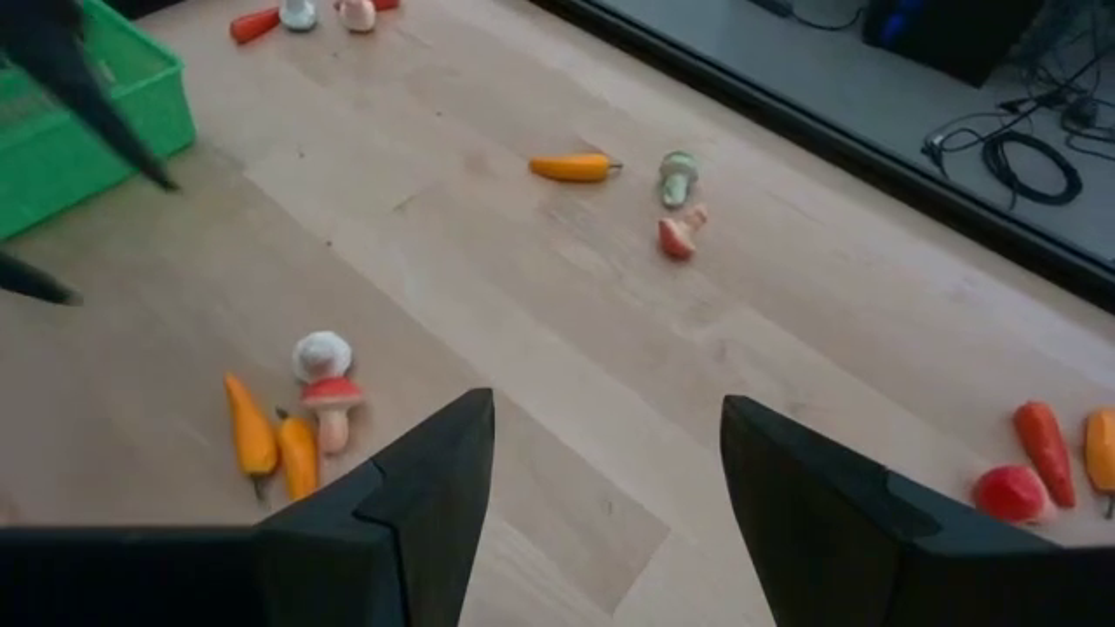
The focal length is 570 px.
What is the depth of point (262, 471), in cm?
26.0
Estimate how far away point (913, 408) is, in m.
0.312
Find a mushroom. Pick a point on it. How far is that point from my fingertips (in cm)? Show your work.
Where the fingertips would meet: pixel (616, 413), depth ≈ 10.9 cm
Mushroom: pixel (331, 397), depth ≈ 26.7 cm
Ahead = object depth - fingertip depth = 26.7 - 10.9 = 15.8 cm
Right of the fingertips ≈ -11.9 cm
Down from the fingertips ≈ 2.0 cm
Distance = √(ahead² + right² + down²) = √(15.8² + (-11.9)² + 2.0²) = 19.9 cm
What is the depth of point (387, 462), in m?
0.073
